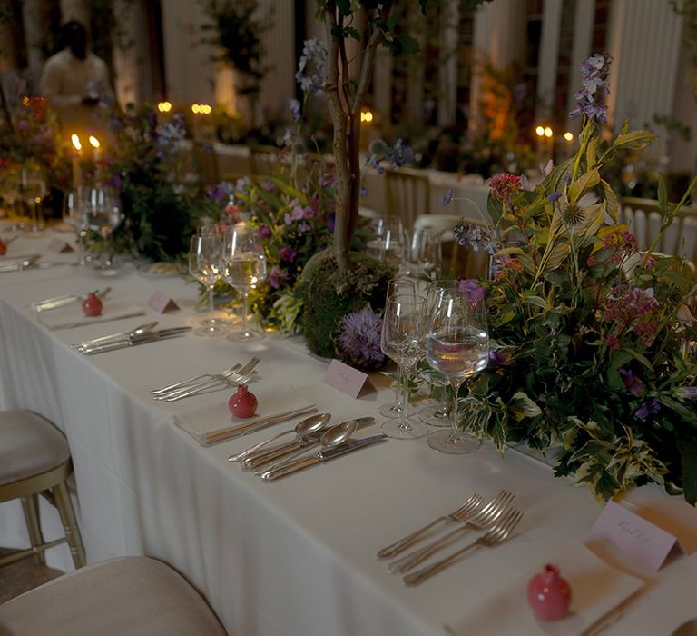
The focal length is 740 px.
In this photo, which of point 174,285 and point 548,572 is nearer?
point 548,572

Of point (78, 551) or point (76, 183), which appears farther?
point (76, 183)

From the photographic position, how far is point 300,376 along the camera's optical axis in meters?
1.52

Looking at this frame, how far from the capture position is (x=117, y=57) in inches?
417

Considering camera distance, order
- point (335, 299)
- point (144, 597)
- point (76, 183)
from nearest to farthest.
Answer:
1. point (144, 597)
2. point (335, 299)
3. point (76, 183)

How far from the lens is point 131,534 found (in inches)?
58.1

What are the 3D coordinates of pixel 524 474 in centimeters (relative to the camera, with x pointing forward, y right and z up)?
(113, 27, -24)

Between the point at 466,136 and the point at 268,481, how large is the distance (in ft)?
17.9

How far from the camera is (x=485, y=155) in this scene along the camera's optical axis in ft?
15.4

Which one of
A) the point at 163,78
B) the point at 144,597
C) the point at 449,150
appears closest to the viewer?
the point at 144,597

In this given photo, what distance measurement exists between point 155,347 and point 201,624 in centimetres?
66

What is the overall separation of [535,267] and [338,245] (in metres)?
0.58

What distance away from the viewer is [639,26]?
18.0 ft

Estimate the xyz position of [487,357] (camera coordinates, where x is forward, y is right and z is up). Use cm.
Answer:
(111, 21, -6)

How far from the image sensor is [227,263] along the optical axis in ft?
5.35

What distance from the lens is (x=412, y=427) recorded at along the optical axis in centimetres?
127

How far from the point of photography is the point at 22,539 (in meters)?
2.18

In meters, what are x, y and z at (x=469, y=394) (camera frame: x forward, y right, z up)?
(1.19, 0.19, -0.12)

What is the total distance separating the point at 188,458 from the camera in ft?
4.06

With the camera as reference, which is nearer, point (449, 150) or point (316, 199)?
point (316, 199)

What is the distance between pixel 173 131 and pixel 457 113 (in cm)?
606

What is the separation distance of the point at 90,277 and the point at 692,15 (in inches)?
157

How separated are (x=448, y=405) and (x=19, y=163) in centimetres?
247
